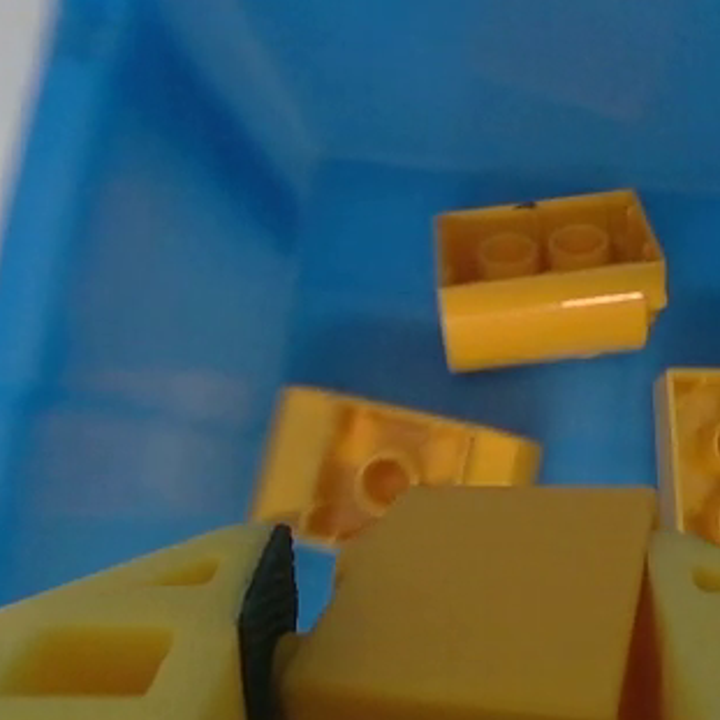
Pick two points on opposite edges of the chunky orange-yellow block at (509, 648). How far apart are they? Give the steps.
Actual span ≈ 2.9 cm
Edge pixels: (299, 648), (640, 648)
Span in the image = 640 - 299 = 341 px
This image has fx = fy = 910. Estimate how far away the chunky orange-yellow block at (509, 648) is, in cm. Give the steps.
Distance = focal length × actual span / span in the image = 910 × 2.9 / 341 = 7.7 cm
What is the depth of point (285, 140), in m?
0.208
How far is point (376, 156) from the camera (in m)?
0.230
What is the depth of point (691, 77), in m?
0.170
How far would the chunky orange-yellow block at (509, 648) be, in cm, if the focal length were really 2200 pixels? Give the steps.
Distance = focal length × actual span / span in the image = 2200 × 2.9 / 341 = 18.7 cm
